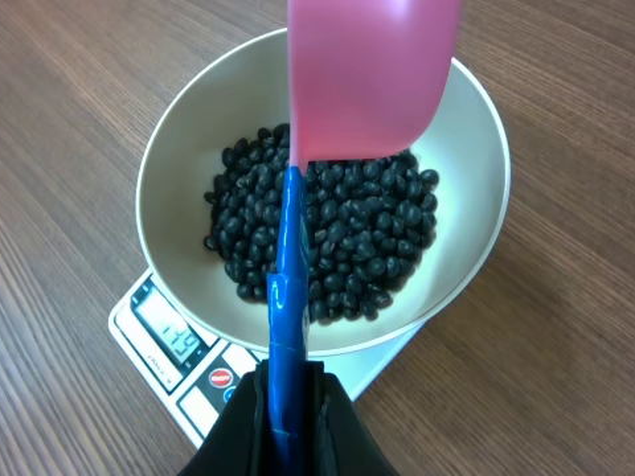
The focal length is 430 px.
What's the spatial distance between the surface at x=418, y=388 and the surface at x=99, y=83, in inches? about 14.4 inches
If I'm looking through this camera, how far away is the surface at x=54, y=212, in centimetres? about 33.7 centimetres
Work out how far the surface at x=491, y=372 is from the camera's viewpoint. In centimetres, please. about 24.5 centimetres
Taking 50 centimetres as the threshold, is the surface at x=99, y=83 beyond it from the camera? no
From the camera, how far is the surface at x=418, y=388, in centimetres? about 24.8 centimetres
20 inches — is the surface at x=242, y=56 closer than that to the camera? yes
